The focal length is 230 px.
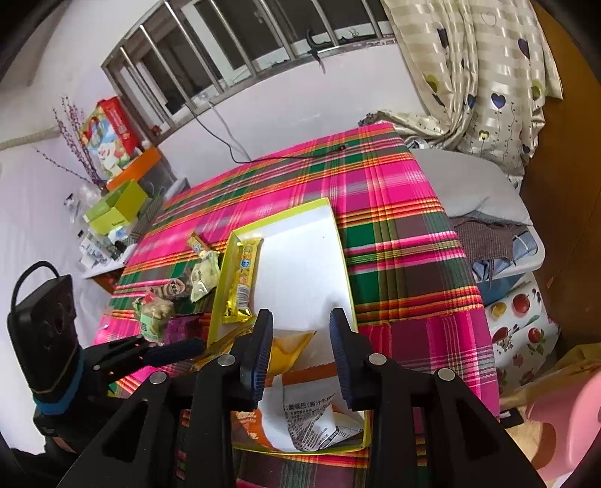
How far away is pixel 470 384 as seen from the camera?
0.127 metres

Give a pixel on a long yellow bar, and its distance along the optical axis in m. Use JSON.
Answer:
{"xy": [244, 277], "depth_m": 0.278}

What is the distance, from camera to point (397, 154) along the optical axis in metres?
0.367

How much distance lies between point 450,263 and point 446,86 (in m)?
0.574

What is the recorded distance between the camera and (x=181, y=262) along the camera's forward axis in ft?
1.357

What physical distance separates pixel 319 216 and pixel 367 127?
341mm

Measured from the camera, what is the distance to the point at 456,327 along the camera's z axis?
164 millimetres

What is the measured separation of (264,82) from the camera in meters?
0.593

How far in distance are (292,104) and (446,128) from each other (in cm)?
49.4

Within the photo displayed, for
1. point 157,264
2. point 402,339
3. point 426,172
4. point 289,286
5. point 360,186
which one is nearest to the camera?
point 402,339

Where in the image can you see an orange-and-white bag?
[301, 424]

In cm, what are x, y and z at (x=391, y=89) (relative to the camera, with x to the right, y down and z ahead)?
(28.5, -51.4, 54.0)

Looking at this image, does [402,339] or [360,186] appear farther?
[360,186]

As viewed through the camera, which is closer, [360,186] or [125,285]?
[360,186]

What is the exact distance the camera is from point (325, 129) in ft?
2.279

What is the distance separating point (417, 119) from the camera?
1.826 feet

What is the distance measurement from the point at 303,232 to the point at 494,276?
0.499m

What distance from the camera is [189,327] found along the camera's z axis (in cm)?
26.2

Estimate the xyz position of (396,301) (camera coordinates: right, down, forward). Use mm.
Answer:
(93, 45, 206)
